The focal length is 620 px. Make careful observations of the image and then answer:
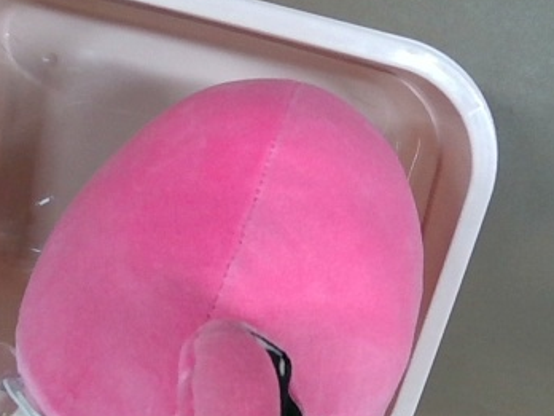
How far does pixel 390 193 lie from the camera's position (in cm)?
21.5

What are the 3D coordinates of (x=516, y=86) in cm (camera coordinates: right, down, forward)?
(16.2, -8.1, 41.9)

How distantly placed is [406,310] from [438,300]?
109 millimetres

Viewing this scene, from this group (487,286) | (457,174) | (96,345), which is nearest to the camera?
(96,345)

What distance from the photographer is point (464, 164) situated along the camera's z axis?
29.8 cm

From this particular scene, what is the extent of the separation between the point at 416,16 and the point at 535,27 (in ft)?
0.259

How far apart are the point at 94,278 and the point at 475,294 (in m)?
0.341

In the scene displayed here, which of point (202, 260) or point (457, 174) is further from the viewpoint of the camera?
point (457, 174)

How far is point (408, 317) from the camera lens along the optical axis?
0.206 meters

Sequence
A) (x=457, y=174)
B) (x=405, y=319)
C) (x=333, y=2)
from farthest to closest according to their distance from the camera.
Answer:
(x=333, y=2) → (x=457, y=174) → (x=405, y=319)

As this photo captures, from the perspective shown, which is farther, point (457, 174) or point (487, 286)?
point (487, 286)

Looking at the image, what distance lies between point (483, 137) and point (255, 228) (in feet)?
0.476

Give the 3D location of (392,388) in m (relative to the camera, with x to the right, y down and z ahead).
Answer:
(0.037, 0.058, 0.198)

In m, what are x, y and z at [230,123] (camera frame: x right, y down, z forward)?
(-0.016, -0.029, 0.212)

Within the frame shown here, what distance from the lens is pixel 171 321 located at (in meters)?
0.171

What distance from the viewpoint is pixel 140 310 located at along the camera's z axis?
17.5cm

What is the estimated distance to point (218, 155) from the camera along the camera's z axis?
203 mm

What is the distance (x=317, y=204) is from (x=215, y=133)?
0.044 m

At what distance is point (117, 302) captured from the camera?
0.178 metres

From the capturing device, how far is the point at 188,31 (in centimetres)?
40.0

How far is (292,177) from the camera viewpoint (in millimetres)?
199

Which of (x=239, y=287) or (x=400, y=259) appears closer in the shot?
(x=239, y=287)

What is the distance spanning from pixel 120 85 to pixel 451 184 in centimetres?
23.4
